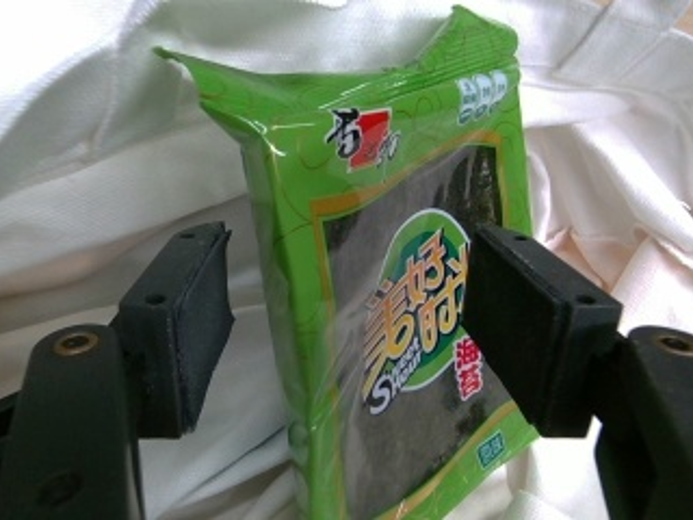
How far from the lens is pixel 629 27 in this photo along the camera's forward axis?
0.17 m

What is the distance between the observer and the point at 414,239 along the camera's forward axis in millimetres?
123

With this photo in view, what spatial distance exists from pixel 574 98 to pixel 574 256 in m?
0.08

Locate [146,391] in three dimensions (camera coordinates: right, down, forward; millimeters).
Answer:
(-33, 21, 74)

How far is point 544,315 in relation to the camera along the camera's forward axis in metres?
0.08

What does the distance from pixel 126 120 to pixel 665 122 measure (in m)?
0.21

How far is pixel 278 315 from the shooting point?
94 mm

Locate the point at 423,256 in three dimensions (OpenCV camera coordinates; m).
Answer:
(0.020, -0.001, 0.128)

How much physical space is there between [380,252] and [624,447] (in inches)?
2.35

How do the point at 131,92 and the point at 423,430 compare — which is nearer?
the point at 131,92

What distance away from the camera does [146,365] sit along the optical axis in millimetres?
74

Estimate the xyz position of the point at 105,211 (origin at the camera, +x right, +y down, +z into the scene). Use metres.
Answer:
(-0.054, -0.011, 0.101)

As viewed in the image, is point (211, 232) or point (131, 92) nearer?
point (131, 92)

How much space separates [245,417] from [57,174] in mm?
87

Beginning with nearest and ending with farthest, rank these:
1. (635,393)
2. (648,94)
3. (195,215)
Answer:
(635,393) < (195,215) < (648,94)

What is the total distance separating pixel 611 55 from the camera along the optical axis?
174 mm

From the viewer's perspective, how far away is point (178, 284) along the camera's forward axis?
78 millimetres

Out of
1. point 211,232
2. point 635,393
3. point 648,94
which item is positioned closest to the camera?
point 635,393

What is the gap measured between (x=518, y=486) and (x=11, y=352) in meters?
0.18

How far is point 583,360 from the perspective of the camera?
0.08 metres

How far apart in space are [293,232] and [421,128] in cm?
4.3

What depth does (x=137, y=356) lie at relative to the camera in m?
0.07

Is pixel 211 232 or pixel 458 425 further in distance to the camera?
pixel 458 425
